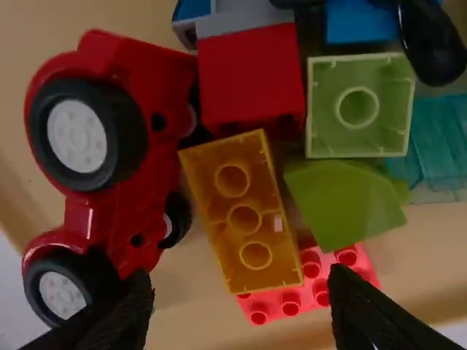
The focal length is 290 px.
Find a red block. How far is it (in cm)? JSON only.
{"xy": [250, 71], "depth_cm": 9.1}
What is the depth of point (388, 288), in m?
0.13
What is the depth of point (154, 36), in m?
0.12
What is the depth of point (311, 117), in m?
0.09
